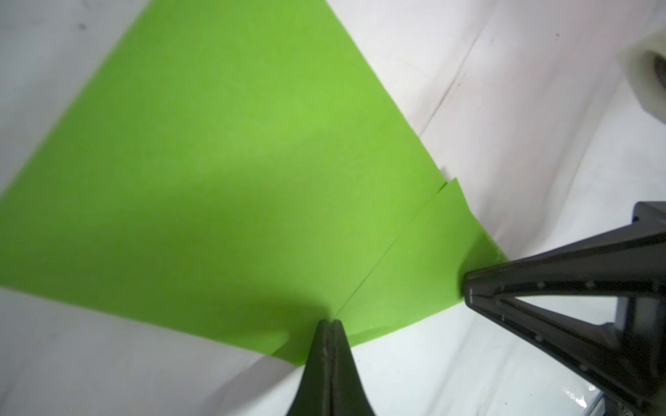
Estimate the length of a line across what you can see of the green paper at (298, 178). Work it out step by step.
True size: about 16.7 cm
Edge pixels: (63, 117), (479, 226)
Apparent size = sqrt((479 - 63)^2 + (226 - 117)^2) = 430 px
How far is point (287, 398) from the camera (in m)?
0.095
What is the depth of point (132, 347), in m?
0.072
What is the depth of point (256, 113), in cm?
7.6
